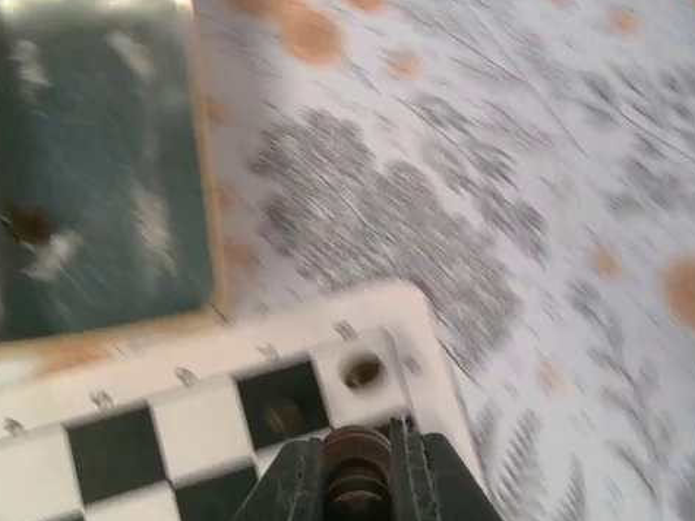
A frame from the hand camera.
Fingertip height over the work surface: 7.7 inches.
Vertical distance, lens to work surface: 11.6 inches.
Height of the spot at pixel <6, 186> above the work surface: 0.0 inches.
